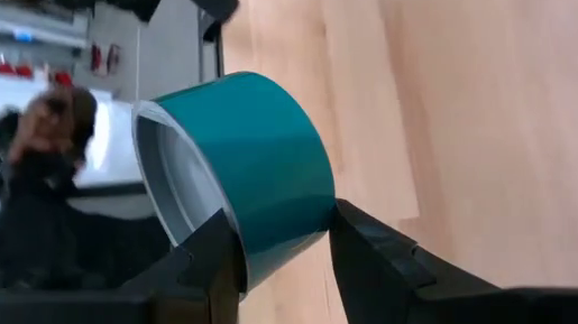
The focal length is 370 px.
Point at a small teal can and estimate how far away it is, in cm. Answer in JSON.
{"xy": [232, 158], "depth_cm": 8.9}
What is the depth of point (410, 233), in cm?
19.0
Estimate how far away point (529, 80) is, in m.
0.150
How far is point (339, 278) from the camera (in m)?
0.094
